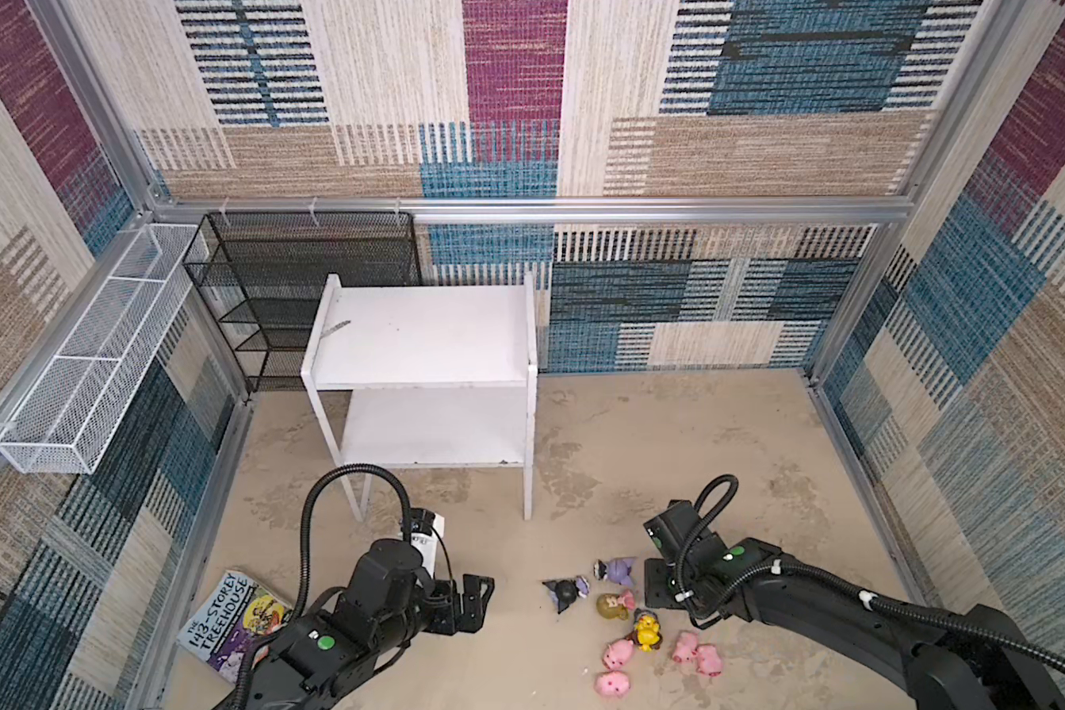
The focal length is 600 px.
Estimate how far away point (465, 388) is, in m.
0.769
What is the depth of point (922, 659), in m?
0.450
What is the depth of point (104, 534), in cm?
84.6
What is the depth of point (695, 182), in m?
0.964
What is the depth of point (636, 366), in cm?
127.0
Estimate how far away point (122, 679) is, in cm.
88.2
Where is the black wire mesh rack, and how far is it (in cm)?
(262, 284), 109.7 cm
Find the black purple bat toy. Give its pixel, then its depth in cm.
(564, 591), 91.7 cm
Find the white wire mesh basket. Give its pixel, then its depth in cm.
(85, 385), 75.5 cm
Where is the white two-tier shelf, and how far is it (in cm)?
(465, 381), 76.5 cm
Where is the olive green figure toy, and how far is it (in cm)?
(609, 604), 89.4 cm
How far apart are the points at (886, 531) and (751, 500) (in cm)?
24.5
